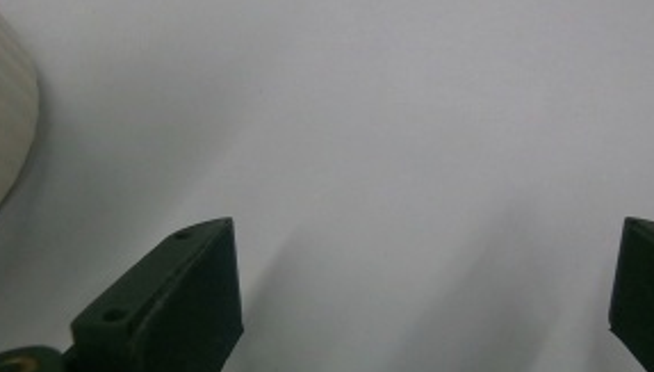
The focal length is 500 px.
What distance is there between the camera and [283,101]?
0.137 meters

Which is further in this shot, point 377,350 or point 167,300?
point 377,350

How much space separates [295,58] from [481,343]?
9.1 centimetres

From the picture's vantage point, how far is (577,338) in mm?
111

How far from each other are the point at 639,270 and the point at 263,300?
0.259 ft

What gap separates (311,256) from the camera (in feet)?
0.395

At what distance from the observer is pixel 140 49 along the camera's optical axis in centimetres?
14.4

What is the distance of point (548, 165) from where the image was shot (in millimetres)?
129

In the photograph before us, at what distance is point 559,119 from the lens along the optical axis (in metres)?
0.134

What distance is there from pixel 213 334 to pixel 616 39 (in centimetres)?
14.1

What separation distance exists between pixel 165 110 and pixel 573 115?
0.366ft

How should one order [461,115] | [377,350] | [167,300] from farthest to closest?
[461,115]
[377,350]
[167,300]

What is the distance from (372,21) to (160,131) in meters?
0.067

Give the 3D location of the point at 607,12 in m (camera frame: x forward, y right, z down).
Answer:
(0.148, 0.087, -0.054)

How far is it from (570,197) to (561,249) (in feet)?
0.050

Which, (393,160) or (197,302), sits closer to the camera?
(197,302)

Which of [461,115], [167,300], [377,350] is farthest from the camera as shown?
[461,115]

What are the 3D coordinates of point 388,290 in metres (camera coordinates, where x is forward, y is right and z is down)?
(0.117, 0.015, 0.025)

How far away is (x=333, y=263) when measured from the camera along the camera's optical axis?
0.393ft

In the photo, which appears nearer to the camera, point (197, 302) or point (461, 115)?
point (197, 302)

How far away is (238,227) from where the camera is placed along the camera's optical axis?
0.124 m

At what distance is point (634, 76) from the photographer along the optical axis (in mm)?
139

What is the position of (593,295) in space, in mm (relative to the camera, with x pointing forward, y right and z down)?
(115, 66, 27)
